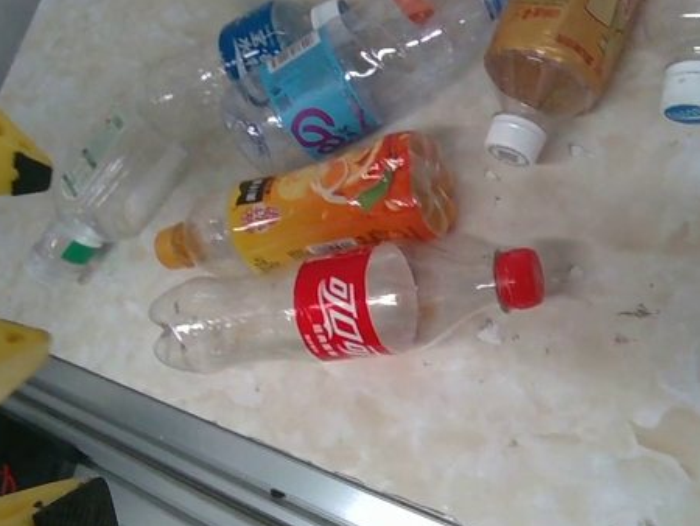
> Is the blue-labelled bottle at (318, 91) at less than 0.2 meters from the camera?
no
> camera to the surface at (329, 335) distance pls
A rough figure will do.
approx. 0.33 meters
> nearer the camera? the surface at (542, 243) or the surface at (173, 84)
the surface at (542, 243)
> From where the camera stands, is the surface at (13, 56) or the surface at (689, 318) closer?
the surface at (689, 318)
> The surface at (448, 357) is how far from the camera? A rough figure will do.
approx. 0.34 meters
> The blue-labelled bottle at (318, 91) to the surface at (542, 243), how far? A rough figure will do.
approx. 0.16 meters
